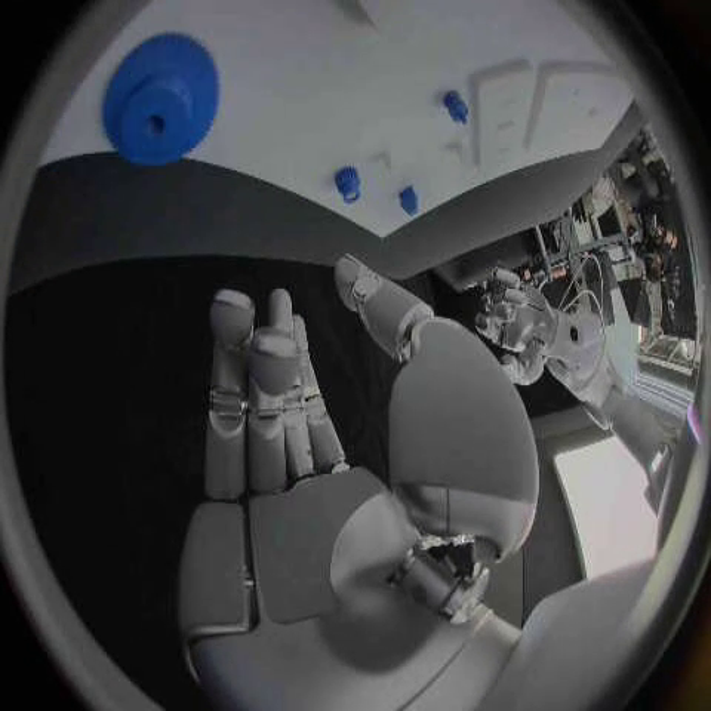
- Does the gap between the lens and the point at (424, 144) exceed 6 centimetres? Write 1 for yes and 0 for no.
- 1
- distance camera the point at (402, 200)
Round it. Say it as you would aloud.
- twenty centimetres
- For this image, determine the depth of the point at (418, 154). Round it. Say it as you would aloud.
- fifteen centimetres
- So how far away from us is the point at (431, 224) in this picture? Round it. Say it as you would aloud.
- thirty-two centimetres
- Which of the two, the point at (385, 211) or the point at (280, 160), is further from the camera?
- the point at (385, 211)
- What's the distance to the point at (437, 182) from the camera position? Round it. Say it as you would aloud.
- nineteen centimetres
- Report the point-to-point distance between the point at (437, 182) and the point at (424, 144). Round it. Say it as you would aloud.
- seven centimetres
- Using depth, how far is the point at (385, 211) from the point at (431, 224)? Round it. Say it as you would aloud.
- fourteen centimetres
